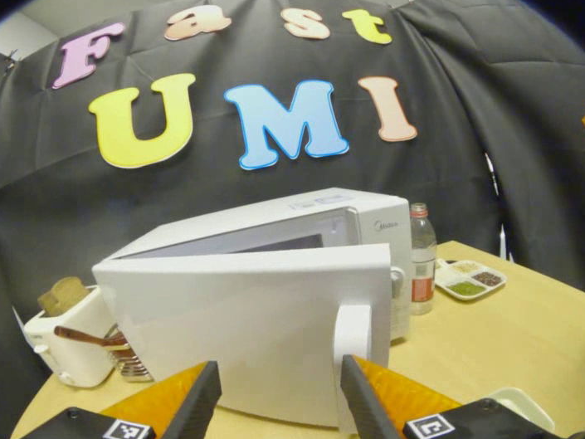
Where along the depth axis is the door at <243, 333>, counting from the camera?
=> 19.3cm
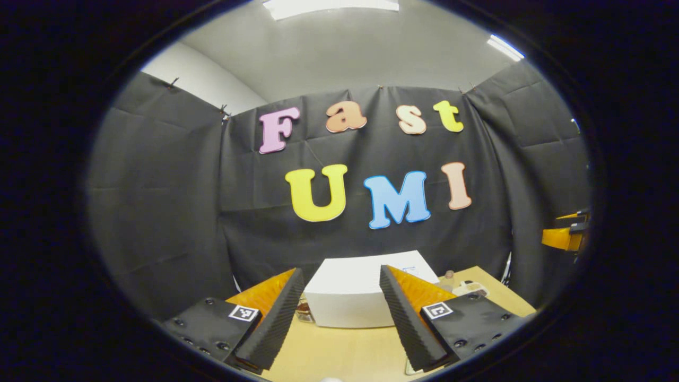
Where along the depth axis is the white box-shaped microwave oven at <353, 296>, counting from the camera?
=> 43.9cm
